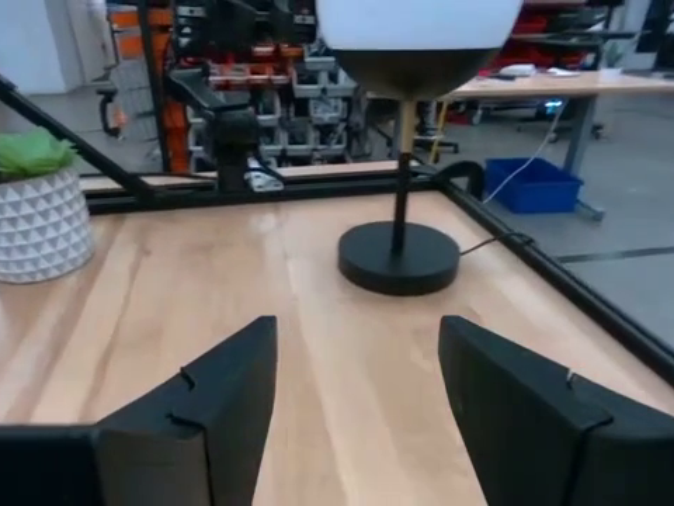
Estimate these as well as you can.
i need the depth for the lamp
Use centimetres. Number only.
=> 39.1
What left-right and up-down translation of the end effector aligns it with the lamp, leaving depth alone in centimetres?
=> right 7.5; up 8.6
